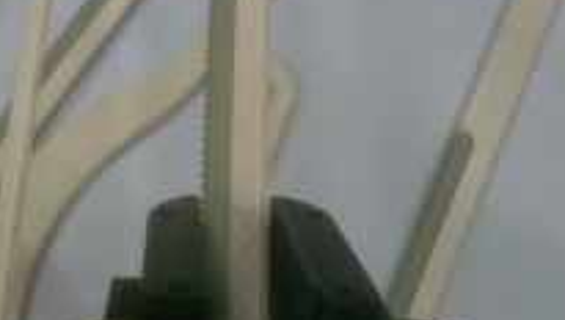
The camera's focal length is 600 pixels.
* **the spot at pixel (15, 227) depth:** 0.166 meters
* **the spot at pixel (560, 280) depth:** 0.170 meters
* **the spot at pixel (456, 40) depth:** 0.185 meters
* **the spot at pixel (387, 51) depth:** 0.184 meters
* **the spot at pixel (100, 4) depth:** 0.185 meters
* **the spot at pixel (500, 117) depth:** 0.180 meters
